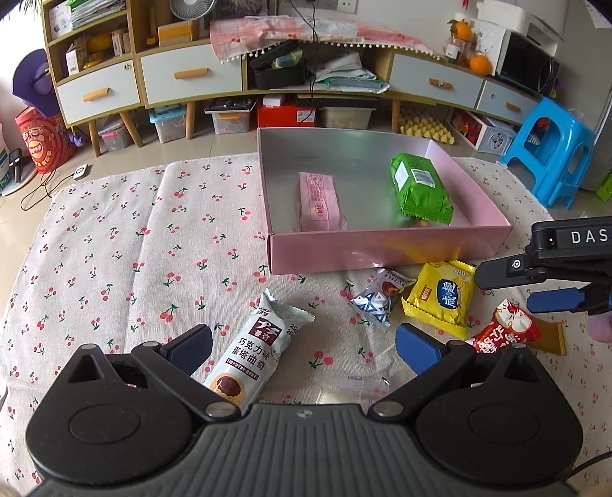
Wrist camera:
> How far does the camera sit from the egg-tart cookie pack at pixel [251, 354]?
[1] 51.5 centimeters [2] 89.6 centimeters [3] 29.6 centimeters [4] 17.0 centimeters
4
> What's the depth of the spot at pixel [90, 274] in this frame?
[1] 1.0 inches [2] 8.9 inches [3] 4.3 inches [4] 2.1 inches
2
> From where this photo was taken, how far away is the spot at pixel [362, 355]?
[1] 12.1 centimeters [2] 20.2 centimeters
2
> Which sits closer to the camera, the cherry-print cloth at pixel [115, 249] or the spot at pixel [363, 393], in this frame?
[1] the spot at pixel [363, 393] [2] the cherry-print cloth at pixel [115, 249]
1
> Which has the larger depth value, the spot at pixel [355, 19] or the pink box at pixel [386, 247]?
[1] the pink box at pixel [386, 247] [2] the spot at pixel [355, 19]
2
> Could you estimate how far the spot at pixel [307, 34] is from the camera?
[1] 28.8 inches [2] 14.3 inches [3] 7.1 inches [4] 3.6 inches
1
